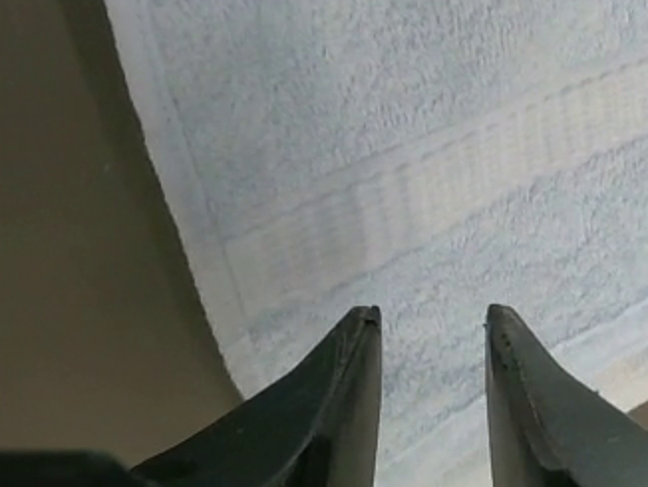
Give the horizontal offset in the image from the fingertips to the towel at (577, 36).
right: 35 mm
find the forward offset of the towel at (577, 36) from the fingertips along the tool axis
77 mm
